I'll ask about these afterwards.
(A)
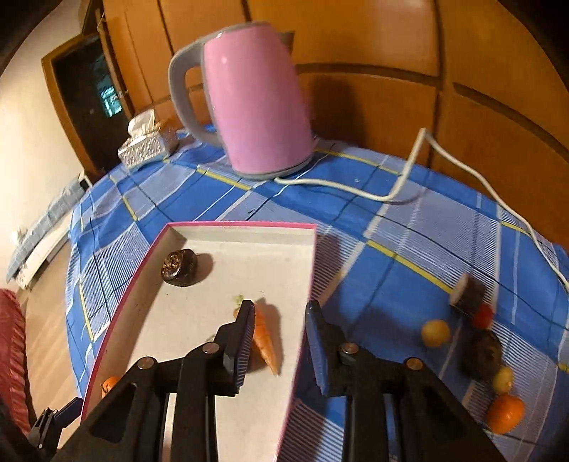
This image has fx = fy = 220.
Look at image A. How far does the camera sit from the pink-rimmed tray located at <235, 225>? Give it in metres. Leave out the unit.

0.220

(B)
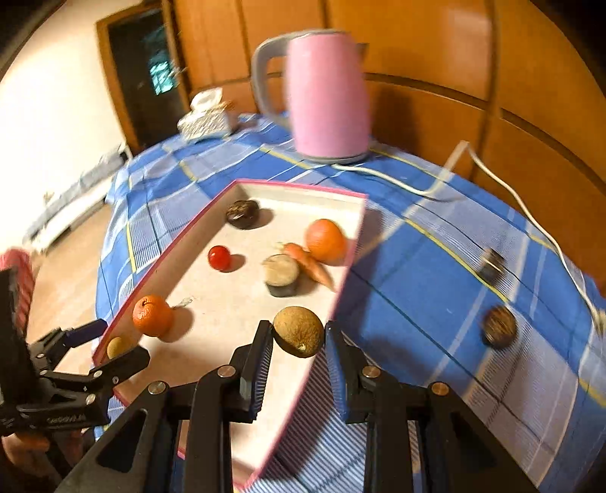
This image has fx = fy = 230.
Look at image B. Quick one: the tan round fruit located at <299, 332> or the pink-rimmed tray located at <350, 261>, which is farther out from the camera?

pink-rimmed tray

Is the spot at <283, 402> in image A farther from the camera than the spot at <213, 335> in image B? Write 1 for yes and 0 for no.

0

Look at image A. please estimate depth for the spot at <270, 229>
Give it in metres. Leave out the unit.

0.209

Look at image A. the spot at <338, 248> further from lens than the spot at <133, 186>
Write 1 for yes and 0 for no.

0

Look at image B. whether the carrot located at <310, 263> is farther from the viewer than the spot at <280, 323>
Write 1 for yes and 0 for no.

1

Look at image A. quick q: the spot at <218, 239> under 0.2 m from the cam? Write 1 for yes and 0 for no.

0

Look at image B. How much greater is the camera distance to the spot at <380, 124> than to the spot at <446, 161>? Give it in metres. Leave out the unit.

0.065

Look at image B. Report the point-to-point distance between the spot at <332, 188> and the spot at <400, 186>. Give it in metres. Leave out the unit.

0.122

